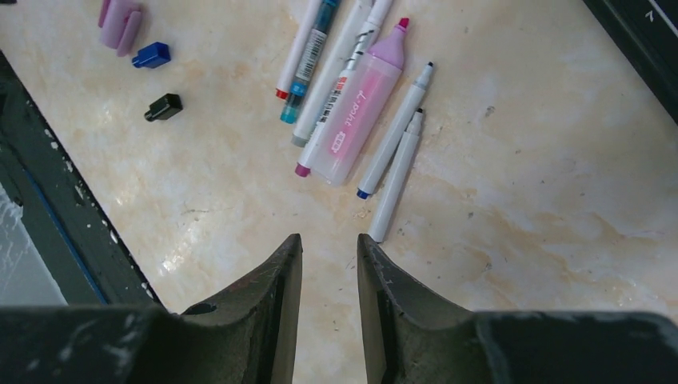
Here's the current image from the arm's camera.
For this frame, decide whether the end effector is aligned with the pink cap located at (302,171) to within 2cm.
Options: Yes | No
No
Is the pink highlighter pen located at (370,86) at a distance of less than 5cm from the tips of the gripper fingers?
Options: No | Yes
No
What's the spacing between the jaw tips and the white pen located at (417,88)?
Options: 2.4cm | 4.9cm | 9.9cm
9.9cm
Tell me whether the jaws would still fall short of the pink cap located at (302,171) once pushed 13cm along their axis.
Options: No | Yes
No
